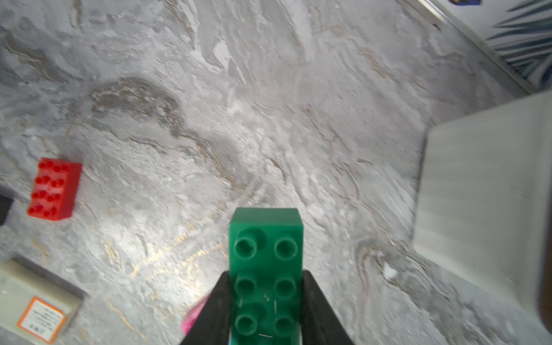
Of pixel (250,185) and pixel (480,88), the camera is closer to pixel (250,185).
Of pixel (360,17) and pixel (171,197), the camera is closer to pixel (171,197).
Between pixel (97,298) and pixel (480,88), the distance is 59.1 centimetres.
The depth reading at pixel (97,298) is 23.7 centimetres.
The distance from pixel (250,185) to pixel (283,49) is 17.9 centimetres.
